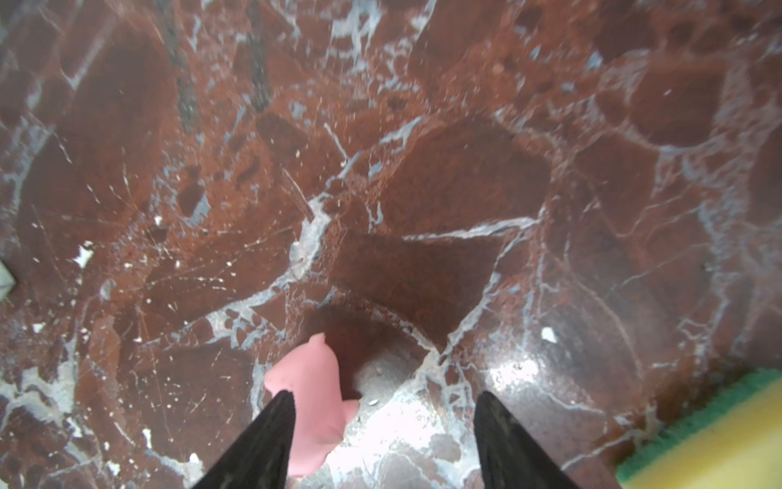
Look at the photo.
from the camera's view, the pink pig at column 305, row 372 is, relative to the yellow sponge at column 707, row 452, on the left.
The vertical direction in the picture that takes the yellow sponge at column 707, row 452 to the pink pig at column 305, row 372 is up.
